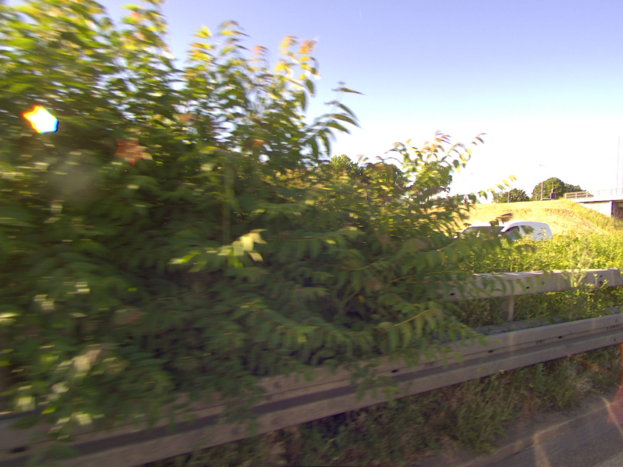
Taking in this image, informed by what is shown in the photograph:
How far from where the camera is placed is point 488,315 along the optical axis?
342cm

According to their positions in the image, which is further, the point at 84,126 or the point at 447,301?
the point at 447,301

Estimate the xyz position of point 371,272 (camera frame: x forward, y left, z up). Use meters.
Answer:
(2.09, -0.33, -0.20)

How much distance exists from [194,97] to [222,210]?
0.69m

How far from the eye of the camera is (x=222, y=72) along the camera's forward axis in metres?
1.89

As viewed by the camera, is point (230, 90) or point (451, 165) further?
point (451, 165)

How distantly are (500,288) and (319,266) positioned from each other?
1.25 m

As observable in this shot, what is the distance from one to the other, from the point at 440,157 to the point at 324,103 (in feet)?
2.88

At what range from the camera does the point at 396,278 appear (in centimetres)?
236

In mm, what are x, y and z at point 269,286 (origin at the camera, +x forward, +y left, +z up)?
(1943, 210, -257)

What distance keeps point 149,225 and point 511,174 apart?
214 cm

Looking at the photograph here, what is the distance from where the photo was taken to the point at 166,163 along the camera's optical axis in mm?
1980

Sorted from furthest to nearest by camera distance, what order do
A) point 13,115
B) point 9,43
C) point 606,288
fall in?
point 606,288 → point 13,115 → point 9,43

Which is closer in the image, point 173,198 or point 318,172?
point 173,198

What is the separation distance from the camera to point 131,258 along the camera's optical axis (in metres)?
1.91

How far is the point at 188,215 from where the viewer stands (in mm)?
1964

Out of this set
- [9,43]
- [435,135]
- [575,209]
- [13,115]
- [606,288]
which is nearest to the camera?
[9,43]

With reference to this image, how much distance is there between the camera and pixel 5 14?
1.13 meters

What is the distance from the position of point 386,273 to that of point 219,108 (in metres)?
1.34

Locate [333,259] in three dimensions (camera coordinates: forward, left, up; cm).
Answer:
(202, -12, -13)

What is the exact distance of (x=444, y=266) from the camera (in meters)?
2.45

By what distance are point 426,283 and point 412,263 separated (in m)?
0.19

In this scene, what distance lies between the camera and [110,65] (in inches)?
74.2
